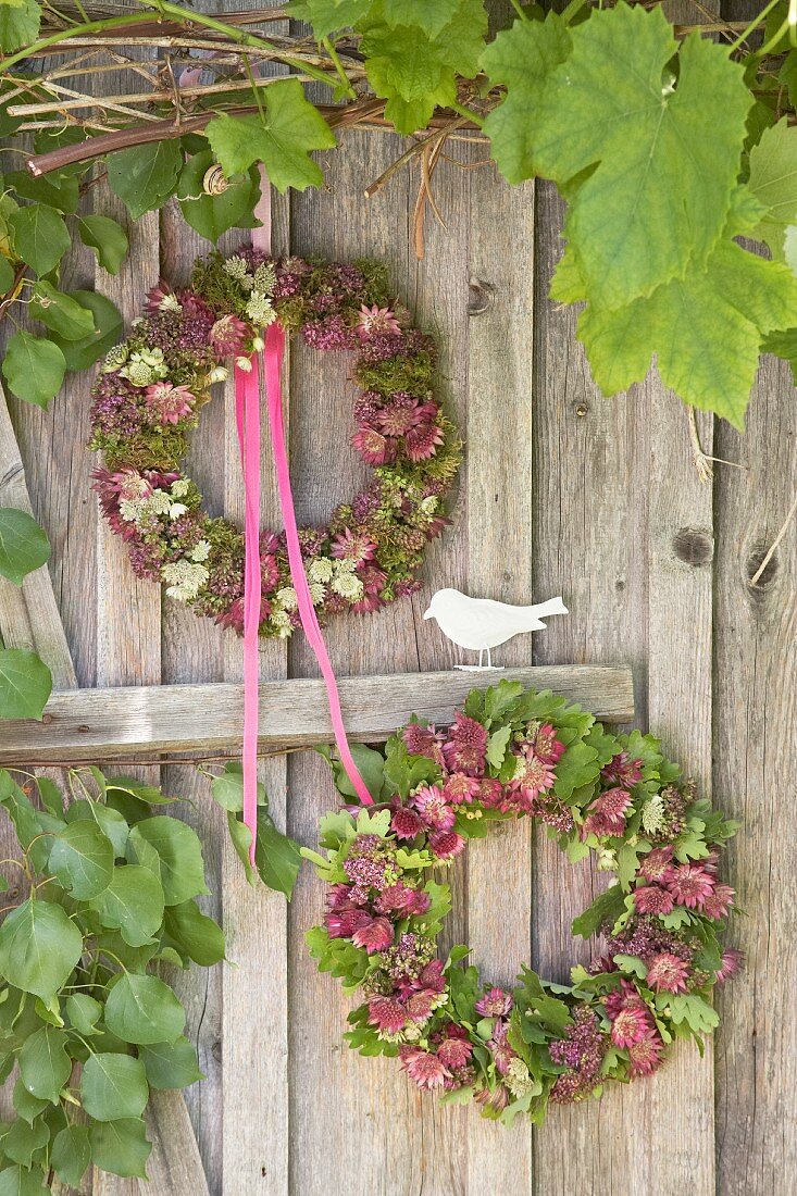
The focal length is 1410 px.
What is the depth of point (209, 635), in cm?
99.6
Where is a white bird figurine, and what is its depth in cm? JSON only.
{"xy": [486, 621], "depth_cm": 98.2}
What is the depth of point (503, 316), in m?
1.00
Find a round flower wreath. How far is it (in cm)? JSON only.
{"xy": [581, 822], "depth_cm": 97.8}
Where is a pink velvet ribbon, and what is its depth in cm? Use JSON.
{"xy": [294, 543], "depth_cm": 96.0}
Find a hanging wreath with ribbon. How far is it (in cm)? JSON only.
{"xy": [273, 560], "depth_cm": 96.6}
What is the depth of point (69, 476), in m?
0.99
